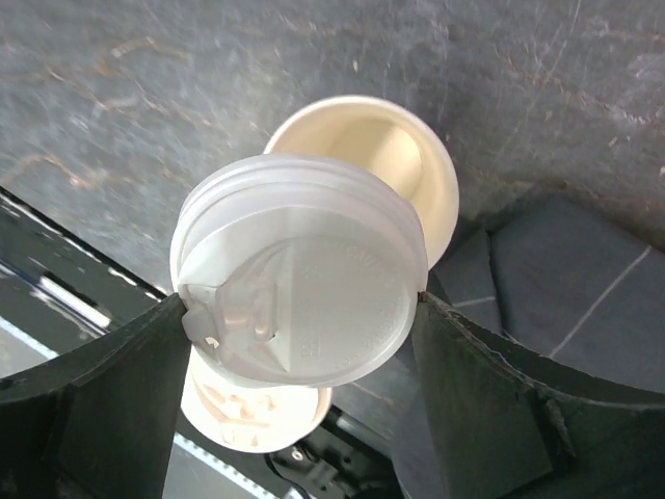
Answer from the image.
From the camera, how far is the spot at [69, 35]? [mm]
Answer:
The depth is 307mm.
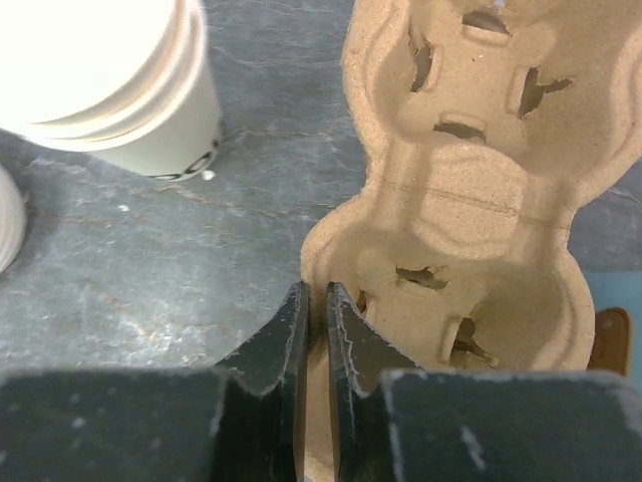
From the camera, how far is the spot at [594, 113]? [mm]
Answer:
The depth is 154mm.
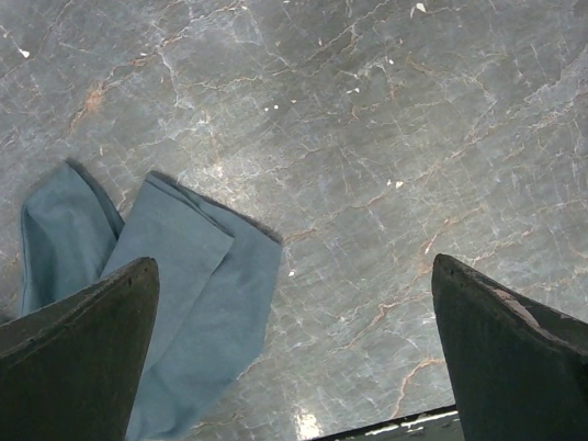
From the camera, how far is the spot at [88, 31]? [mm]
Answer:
The depth is 335mm.
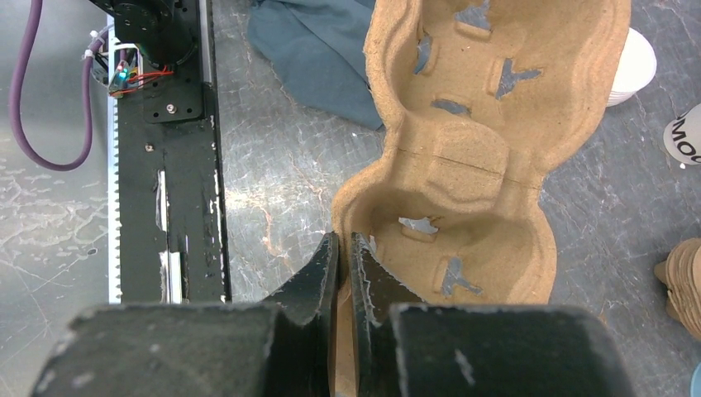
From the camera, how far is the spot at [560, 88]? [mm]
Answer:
The depth is 156mm.
